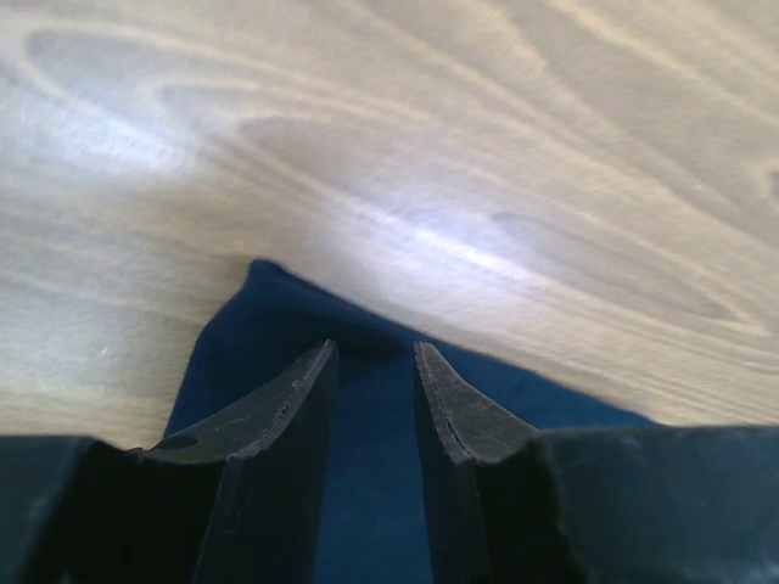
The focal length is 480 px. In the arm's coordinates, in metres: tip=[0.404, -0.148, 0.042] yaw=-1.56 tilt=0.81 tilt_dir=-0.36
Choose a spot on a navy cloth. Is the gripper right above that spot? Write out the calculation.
Navy cloth: at (374, 532)
Where the gripper would land: (354, 335)
Gap right in the picture ~ 0.008 m
Gap up in the picture ~ -0.085 m
Picture right, in the arm's axes = (cos(yaw), sin(yaw)) = (cos(-1.56), sin(-1.56)) = (0.011, -1.000)
Picture up, in the arm's axes = (-sin(yaw), cos(yaw)) = (1.000, 0.011)
Move = gap right * picture right + gap up * picture up = 0.008 * (0.011, -1.000) + (-0.085) * (1.000, 0.011) = (-0.085, -0.009) m
New position = tip + move = (0.404, -0.148) + (-0.085, -0.009) = (0.319, -0.157) m
Distance to move = sqrt((-0.085)**2 + (-0.009)**2) = 0.085 m
Lined up (within 0.02 m)? 0.085 >= 0.02, so no
